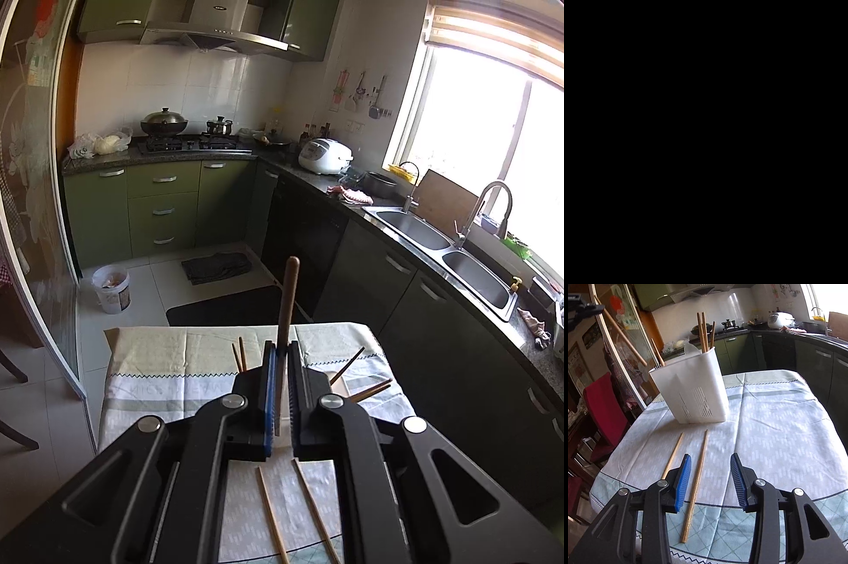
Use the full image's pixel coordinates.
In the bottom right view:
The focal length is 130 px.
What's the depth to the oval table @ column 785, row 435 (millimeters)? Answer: Approximately 220 millimeters.
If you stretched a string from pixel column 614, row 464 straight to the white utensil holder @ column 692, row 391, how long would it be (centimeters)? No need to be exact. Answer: Approximately 32 centimeters.
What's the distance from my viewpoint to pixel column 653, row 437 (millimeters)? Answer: Approximately 345 millimeters.
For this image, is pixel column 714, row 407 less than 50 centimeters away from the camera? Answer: Yes.
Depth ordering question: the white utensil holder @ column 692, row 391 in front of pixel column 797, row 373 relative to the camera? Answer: Yes.
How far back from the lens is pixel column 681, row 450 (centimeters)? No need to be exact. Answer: Approximately 28 centimeters.
